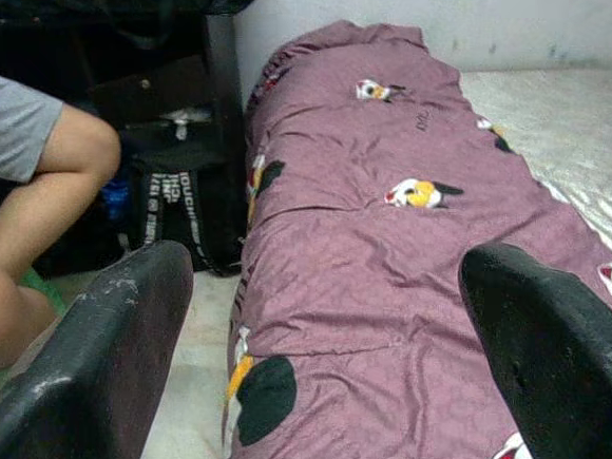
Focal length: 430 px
Q: In the actual world, the quilt at pixel (384,260) is how far from the spot at pixel (365,442)?
A: 253 mm
B: 150 mm
C: 425 mm
A: A
Q: How far does the camera sit from the spot at pixel (371,406)?
A: 220 mm
B: 769 mm
C: 118 mm
D: 411 mm
A: D
Q: Compute the norm of the vector from the spot at pixel (76,159) to the spot at pixel (503,125).
A: 923 mm
B: 595 mm
C: 1431 mm
A: A
Q: distance camera the spot at pixel (503,125)
A: 487 mm
B: 1007 mm
A: B
Q: Need depth of the spot at pixel (222,128) from the camera.
A: 549 mm
B: 282 mm
C: 1072 mm
D: 144 mm
A: C
